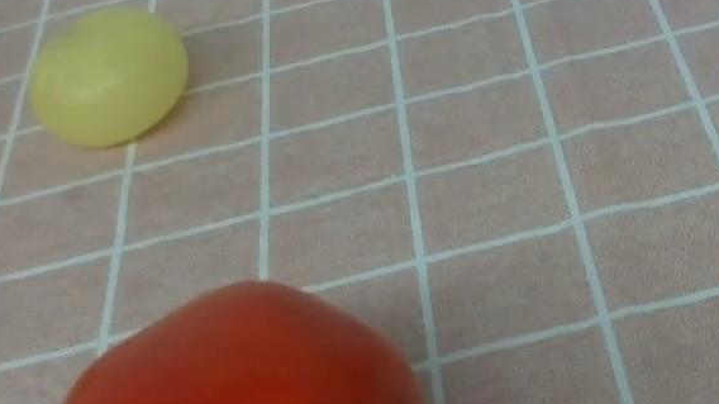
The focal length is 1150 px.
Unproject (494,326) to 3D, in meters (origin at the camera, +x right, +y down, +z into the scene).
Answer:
(0.037, 0.034, 0.313)

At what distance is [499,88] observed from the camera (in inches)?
15.36

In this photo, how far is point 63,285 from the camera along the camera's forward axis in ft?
1.241

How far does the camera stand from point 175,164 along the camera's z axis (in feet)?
1.345

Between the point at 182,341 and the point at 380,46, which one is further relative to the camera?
the point at 380,46

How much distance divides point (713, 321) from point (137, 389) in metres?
0.148

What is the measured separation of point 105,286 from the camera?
37.1cm

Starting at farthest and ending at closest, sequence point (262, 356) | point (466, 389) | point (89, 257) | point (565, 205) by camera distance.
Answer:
point (89, 257) > point (565, 205) > point (466, 389) > point (262, 356)

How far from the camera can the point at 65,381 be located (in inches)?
13.59

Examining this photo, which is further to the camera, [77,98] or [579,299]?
[77,98]

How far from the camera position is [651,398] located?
28.0cm

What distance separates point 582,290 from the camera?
31.3 centimetres

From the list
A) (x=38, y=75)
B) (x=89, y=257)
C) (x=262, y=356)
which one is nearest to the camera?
(x=262, y=356)

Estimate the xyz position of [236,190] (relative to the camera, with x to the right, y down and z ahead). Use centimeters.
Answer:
(-4.0, -0.4, 39.0)

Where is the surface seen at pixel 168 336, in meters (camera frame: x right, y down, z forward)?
(-0.039, 0.028, 0.247)

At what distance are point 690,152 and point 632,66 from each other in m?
0.049

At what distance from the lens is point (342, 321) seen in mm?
252

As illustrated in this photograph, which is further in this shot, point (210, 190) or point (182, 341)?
point (210, 190)

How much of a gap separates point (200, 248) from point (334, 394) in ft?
0.500

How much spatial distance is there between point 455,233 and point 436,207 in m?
0.015

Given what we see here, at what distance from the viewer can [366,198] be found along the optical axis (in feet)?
1.206

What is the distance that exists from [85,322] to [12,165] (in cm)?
9.7

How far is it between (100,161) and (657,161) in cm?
19.6
